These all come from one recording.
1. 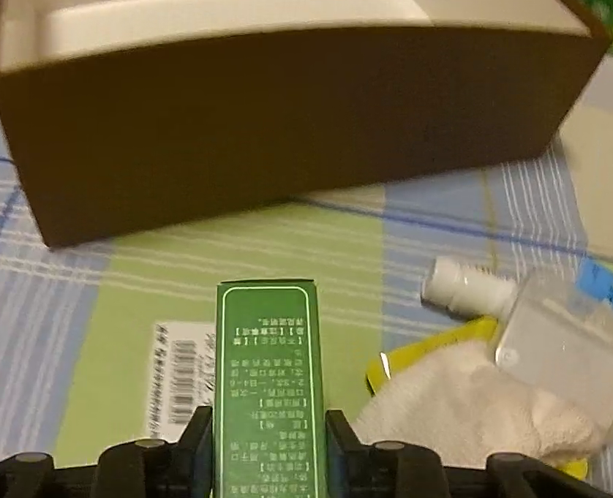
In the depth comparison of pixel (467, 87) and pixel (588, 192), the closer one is pixel (467, 87).
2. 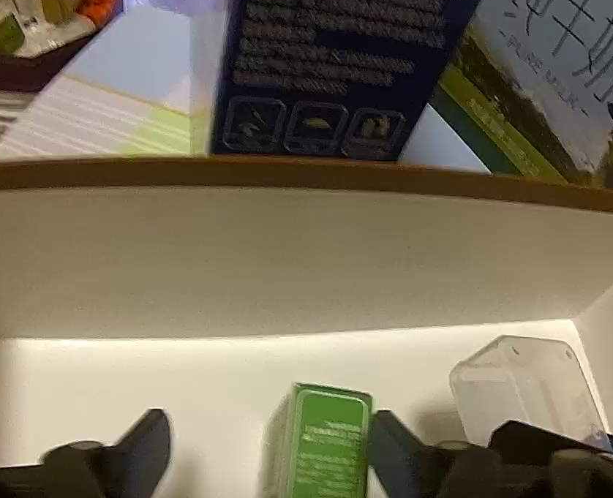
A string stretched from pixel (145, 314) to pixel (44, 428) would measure 0.062m.
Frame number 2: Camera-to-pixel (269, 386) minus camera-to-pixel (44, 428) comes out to 0.030m.
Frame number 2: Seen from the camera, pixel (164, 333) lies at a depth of 0.219m.
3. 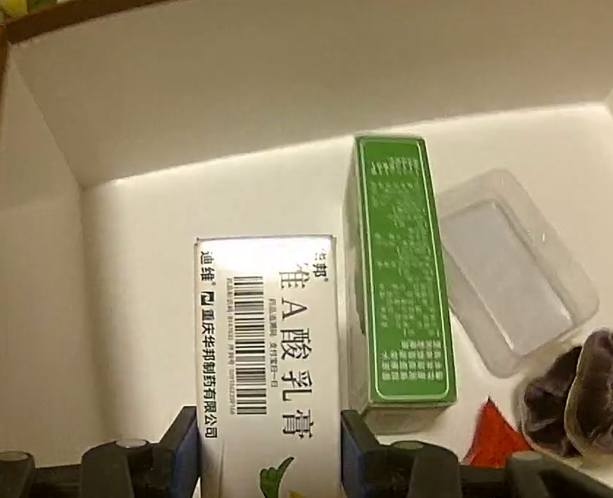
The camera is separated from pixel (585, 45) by 0.236m.
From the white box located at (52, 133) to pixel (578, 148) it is 0.258m.
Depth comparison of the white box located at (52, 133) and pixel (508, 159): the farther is pixel (508, 159).
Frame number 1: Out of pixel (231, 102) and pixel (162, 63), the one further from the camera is pixel (231, 102).
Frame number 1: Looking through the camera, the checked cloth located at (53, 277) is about 0.254m away.
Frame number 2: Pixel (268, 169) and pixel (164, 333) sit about 0.098m from each other.
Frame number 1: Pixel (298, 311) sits 0.143m from the camera.
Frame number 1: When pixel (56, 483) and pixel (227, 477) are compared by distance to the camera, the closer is pixel (56, 483).
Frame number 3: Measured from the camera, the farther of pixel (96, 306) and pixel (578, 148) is pixel (578, 148).
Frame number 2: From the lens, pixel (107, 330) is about 0.212m away.
